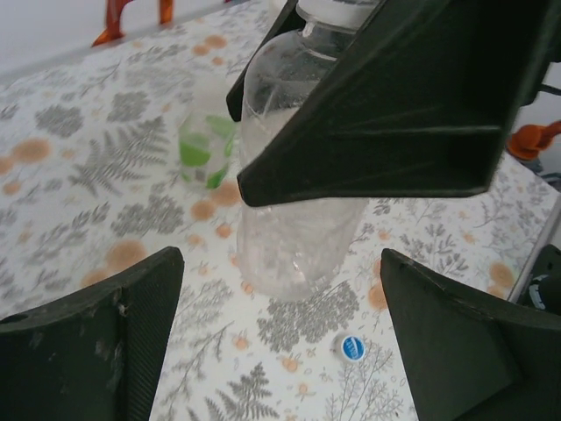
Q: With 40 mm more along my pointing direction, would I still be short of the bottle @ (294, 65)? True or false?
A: false
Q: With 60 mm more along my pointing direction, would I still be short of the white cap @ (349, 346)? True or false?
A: false
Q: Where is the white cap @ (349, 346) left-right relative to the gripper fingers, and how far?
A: 78 mm to the right
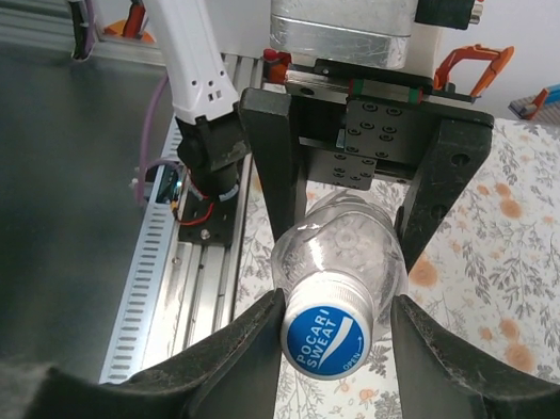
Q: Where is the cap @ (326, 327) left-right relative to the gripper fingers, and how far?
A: 3 mm to the left
